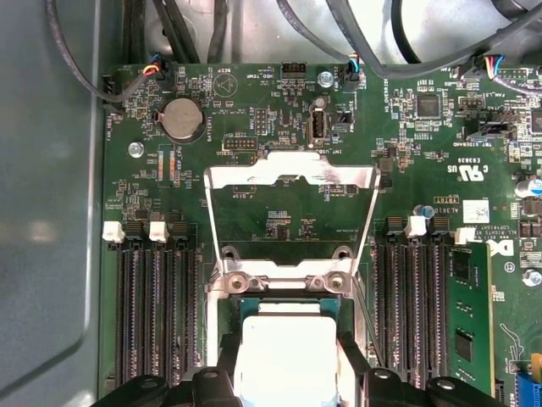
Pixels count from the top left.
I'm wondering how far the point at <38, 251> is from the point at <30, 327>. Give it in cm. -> Approximately 2.7 cm.
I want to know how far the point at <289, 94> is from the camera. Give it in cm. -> Approximately 16.9 cm.
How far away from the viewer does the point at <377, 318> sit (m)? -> Approximately 0.161 m.
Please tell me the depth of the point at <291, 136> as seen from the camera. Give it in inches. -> Approximately 6.6 in.
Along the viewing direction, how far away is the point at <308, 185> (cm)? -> Approximately 16.6 cm.
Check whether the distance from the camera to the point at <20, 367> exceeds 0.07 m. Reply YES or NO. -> YES.
